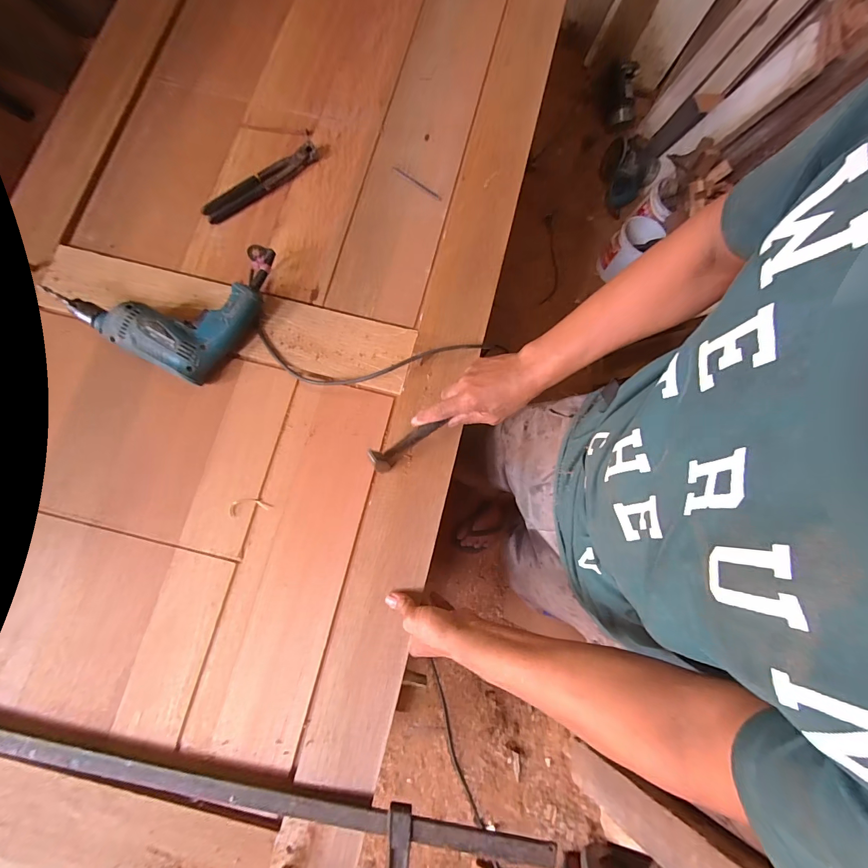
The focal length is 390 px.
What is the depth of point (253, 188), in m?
0.661
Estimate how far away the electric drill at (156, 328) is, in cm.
60.1
